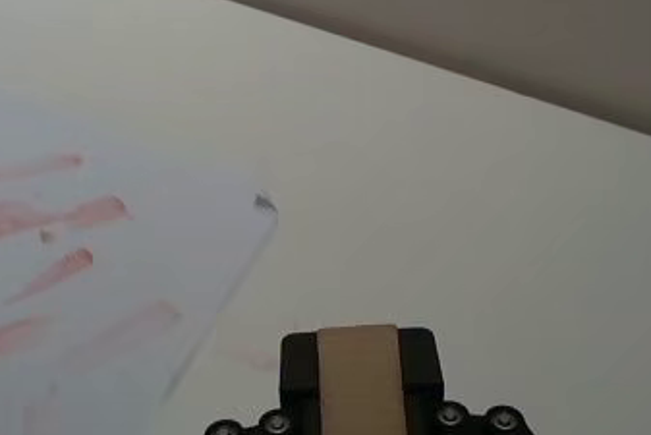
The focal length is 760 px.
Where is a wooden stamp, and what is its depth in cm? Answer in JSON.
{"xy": [360, 418], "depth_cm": 14.5}
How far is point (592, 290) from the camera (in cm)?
29.4
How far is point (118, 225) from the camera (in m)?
0.293
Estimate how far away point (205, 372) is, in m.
0.256
